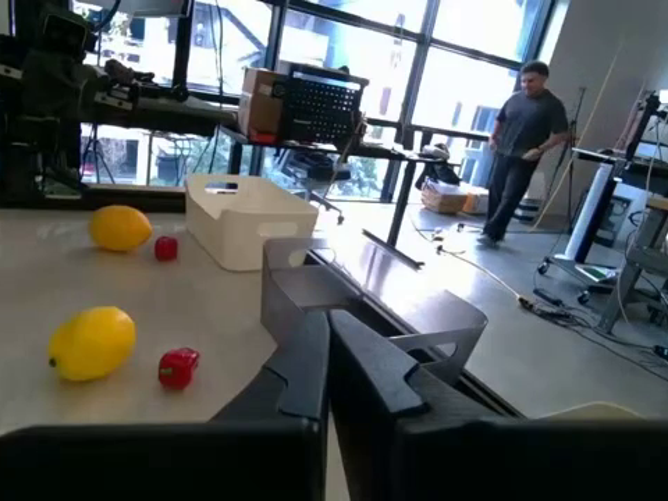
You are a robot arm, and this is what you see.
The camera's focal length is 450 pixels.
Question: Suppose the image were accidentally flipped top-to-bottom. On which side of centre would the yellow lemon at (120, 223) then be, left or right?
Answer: Left

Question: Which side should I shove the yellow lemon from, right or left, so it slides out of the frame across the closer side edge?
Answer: Right

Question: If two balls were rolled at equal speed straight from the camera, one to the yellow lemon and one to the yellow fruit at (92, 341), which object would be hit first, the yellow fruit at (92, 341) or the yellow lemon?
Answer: The yellow fruit

